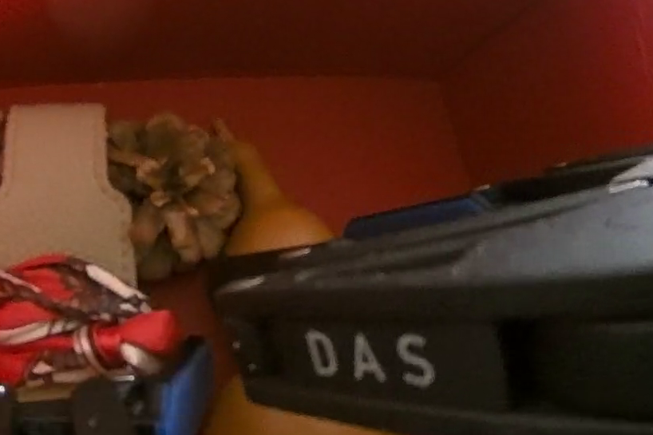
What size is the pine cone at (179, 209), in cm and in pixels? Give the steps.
Real span ≈ 4.8 cm
Edges: (160, 113), (191, 266)
Apparent span = √((191 − 160)² + (266 − 113)²) = 156 px
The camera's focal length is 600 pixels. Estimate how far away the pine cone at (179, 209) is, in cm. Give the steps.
Depth = focal length × real span ÷ apparent span = 600 × 4.8 ÷ 156 = 18.5 cm
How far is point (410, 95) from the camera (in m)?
0.264
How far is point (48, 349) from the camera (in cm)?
14.0
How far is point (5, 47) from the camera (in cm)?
16.8
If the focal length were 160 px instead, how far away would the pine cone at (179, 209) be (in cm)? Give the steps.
Depth = focal length × real span ÷ apparent span = 160 × 4.8 ÷ 156 = 4.9 cm
